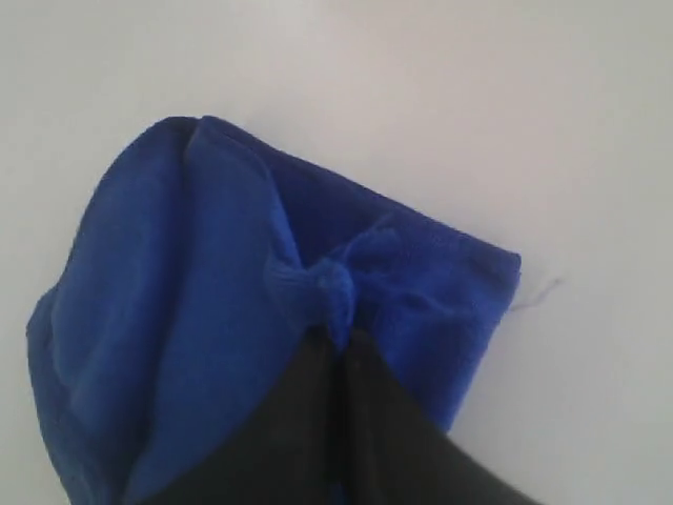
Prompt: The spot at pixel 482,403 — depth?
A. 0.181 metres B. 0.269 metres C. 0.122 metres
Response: A.

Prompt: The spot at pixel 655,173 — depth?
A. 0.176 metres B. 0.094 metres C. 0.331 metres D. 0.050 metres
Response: A.

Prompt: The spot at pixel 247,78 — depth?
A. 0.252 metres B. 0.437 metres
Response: A.

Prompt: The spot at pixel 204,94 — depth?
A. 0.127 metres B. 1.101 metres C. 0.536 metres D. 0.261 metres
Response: D.

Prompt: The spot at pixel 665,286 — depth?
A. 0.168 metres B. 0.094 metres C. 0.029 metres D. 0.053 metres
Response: A.

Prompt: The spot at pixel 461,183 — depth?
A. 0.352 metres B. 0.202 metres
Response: B.

